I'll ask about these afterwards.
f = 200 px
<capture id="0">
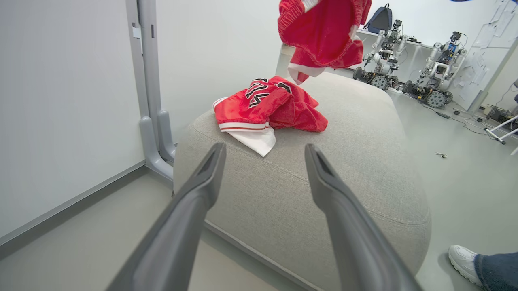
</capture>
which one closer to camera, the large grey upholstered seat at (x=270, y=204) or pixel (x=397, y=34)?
the large grey upholstered seat at (x=270, y=204)
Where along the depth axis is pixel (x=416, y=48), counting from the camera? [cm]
281.6 cm
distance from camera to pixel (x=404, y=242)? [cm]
30.4 cm
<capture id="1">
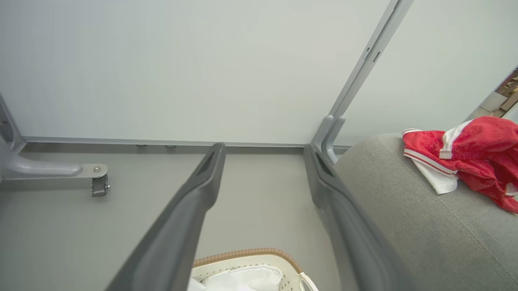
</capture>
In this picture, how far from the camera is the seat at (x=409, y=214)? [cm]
40.3 cm
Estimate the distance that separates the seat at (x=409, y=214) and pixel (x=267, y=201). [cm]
38.8 cm
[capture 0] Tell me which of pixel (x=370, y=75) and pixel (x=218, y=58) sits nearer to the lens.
pixel (x=218, y=58)
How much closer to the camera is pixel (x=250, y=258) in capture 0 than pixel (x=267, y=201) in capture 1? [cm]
12.9 cm
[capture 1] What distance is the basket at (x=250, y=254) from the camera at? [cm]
37.7 cm
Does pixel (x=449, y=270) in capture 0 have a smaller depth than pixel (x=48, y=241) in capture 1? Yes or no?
no
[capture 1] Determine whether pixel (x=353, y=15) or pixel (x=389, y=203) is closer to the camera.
pixel (x=389, y=203)
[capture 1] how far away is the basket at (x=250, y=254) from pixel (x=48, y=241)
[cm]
45.3 cm
